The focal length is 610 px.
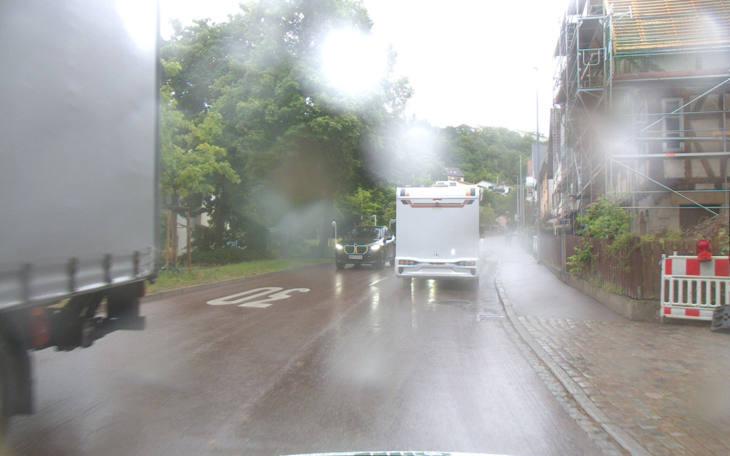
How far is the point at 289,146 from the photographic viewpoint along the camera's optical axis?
23.3 meters

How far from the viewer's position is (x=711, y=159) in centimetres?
1746

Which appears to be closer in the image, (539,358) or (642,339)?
(539,358)

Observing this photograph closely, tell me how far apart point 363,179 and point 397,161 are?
2335 millimetres

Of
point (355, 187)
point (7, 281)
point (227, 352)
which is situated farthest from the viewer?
point (355, 187)

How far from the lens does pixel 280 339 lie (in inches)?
335

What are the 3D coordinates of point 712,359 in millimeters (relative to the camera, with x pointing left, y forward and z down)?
(-4046, 7276, 1530)

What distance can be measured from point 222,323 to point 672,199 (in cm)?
1357

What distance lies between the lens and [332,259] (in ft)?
90.4

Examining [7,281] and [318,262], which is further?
[318,262]

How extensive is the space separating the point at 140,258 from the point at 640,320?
26.2 feet

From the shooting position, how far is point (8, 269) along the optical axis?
144 inches

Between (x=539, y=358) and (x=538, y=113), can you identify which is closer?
(x=539, y=358)

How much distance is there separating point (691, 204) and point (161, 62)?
53.1 feet

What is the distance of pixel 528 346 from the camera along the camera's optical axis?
27.2 ft

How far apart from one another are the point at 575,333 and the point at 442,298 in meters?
6.55

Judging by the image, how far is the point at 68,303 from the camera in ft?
14.4

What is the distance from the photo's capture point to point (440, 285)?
1575 cm

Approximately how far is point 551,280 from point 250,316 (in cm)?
925

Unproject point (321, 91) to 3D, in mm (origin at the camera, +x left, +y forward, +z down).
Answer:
(1919, 23872, -4941)

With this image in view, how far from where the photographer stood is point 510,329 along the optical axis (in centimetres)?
973

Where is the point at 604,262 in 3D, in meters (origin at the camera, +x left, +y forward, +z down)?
(-4.74, 12.48, 0.73)

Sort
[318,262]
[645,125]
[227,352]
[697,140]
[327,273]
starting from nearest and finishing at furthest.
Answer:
[227,352] < [697,140] < [645,125] < [327,273] < [318,262]
